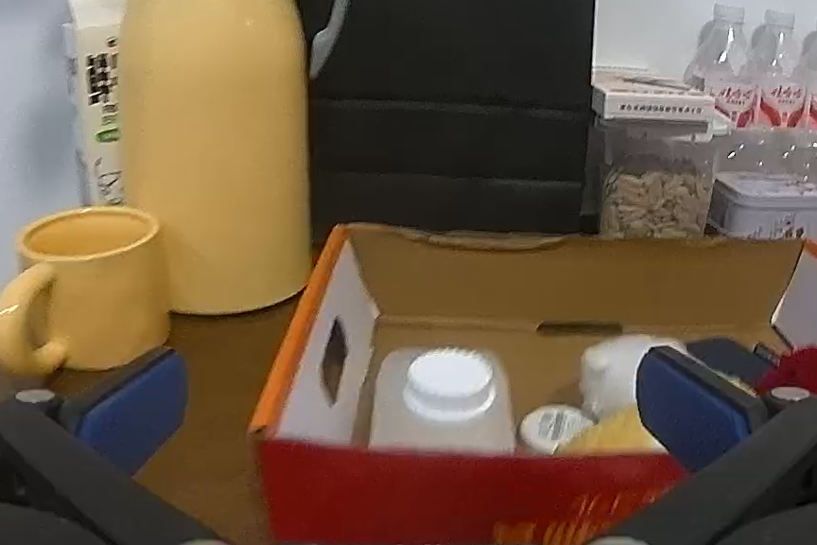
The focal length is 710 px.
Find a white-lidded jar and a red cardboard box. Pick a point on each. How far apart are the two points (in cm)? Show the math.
White-lidded jar: pixel (436, 398), depth: about 29.3 cm
Red cardboard box: pixel (525, 300), depth: about 46.1 cm
Gap in the image plane: about 6.6 cm
Depth gap = 46.1 - 29.3 = 16.8 cm
Total distance = sqrt(gap in the image plane^2 + depth gap^2) = sqrt(6.6^2 + 16.8^2) = 18.0 cm
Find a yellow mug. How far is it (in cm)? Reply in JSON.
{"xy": [84, 305], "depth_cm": 38.1}
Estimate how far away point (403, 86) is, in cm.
59.0
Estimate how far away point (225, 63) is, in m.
0.438
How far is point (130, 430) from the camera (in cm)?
11.0
